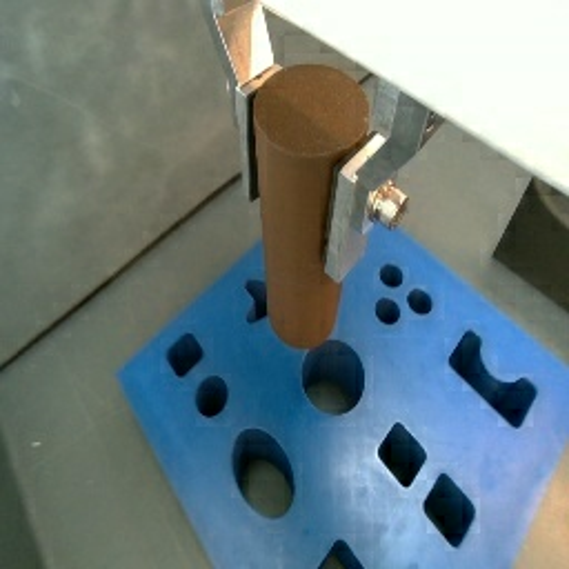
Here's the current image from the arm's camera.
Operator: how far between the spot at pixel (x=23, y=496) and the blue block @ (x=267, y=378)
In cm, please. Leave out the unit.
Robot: 19.6
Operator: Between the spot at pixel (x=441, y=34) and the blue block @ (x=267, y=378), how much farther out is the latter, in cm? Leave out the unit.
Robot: 17.3
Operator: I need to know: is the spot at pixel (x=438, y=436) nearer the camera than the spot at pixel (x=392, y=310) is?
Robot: yes
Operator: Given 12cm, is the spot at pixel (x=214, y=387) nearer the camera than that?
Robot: no
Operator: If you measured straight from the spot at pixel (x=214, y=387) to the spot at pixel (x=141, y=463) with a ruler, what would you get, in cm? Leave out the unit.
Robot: 7.7
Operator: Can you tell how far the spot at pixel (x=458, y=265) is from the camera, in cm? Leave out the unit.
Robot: 34.4
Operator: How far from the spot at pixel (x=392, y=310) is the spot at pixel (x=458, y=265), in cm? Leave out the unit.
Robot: 12.1
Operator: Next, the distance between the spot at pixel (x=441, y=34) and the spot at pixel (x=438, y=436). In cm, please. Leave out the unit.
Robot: 19.7
